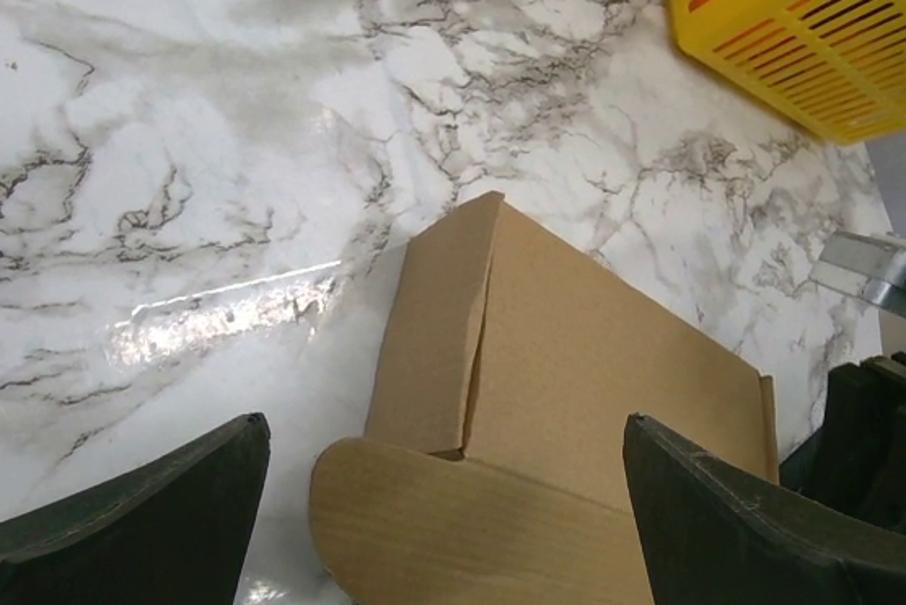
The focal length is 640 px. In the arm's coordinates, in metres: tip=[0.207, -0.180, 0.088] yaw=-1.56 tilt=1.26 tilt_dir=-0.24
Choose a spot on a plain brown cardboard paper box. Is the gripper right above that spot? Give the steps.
Plain brown cardboard paper box: at (474, 514)
Going straight down, the gripper lands at: (382, 445)
Error right in the image ≈ 0.032 m
Error up in the image ≈ -0.017 m
Image right, in the arm's axes = (cos(yaw), sin(yaw)) = (cos(-1.56), sin(-1.56)) = (0.011, -1.000)
Image up, in the arm's axes = (-sin(yaw), cos(yaw)) = (1.000, 0.011)
Move = error right · image right + error up · image up = 0.032 · (0.011, -1.000) + (-0.017) · (1.000, 0.011) = (-0.017, -0.032) m
New position = tip + move = (0.207, -0.180) + (-0.017, -0.032) = (0.190, -0.212) m
Distance to move = √((-0.017)² + (-0.032)²) = 0.036 m
Lined up (within 0.02 m)? 0.036 ≥ 0.02, so no
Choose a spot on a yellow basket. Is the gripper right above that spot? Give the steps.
Yellow basket: at (862, 44)
Going straight down, the gripper lands at: (382, 445)
Error right in the image ≈ 0.316 m
Error up in the image ≈ 0.280 m
Image right, in the arm's axes = (cos(yaw), sin(yaw)) = (cos(-1.56), sin(-1.56)) = (0.011, -1.000)
Image up, in the arm's axes = (-sin(yaw), cos(yaw)) = (1.000, 0.011)
Move = error right · image right + error up · image up = 0.316 · (0.011, -1.000) + 0.280 · (1.000, 0.011) = (0.283, -0.313) m
New position = tip + move = (0.207, -0.180) + (0.283, -0.313) = (0.490, -0.493) m
Distance to move = √(0.283² + (-0.313)²) = 0.422 m
Lined up (within 0.02 m)? 0.422 ≥ 0.02, so no
